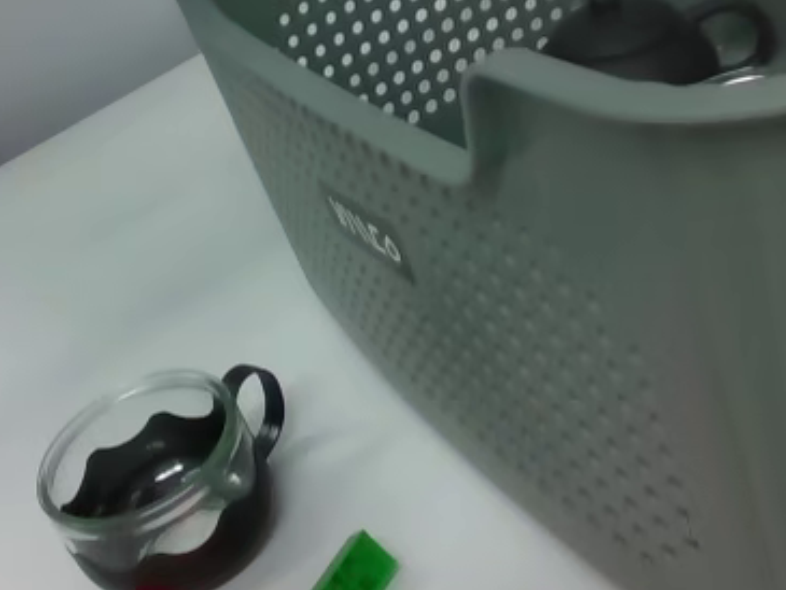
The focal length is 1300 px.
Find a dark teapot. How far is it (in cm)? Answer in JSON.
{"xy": [634, 39], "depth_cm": 53.5}
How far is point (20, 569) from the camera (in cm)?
49.1
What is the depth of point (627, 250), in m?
0.26
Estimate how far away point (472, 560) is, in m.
0.41
